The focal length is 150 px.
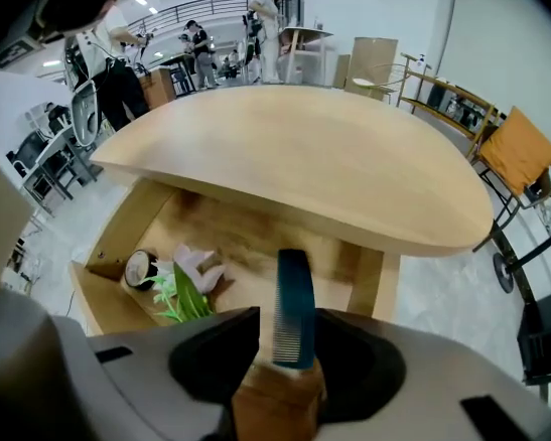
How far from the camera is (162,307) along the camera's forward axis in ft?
0.53

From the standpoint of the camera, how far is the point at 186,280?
0.13 metres

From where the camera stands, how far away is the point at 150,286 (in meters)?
0.18

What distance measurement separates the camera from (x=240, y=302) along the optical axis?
0.16 m

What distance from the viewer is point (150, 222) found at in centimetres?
23.4

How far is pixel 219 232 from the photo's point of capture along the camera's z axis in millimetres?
214

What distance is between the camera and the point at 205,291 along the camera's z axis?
0.15m

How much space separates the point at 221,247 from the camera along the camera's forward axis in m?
0.20

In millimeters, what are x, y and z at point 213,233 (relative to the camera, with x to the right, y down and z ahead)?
(-91, 17, 214)

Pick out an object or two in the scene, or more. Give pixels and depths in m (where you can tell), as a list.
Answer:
- pink artificial flower (187, 279): 0.134 m
- table (310, 154)
- small tape roll (140, 268)
- open wooden drawer (95, 283)
- teal comb (293, 309)
